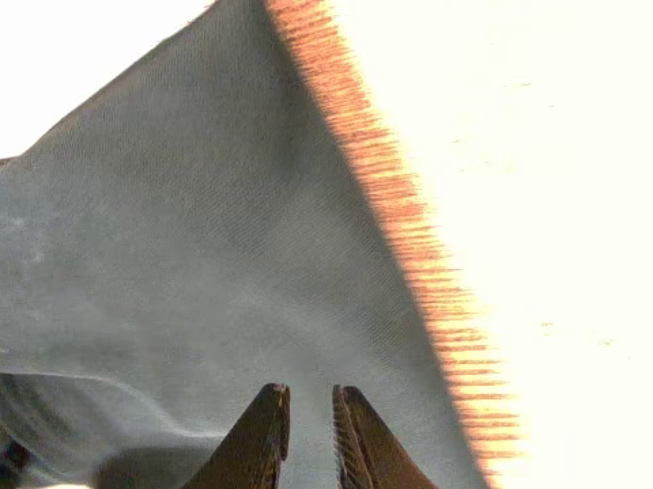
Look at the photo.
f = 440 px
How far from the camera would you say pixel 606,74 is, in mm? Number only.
98
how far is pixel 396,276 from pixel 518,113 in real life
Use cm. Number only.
5.6
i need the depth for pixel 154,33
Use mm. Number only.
124
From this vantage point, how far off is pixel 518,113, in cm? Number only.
10.7
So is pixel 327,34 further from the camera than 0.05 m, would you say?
yes
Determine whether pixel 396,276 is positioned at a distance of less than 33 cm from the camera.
yes
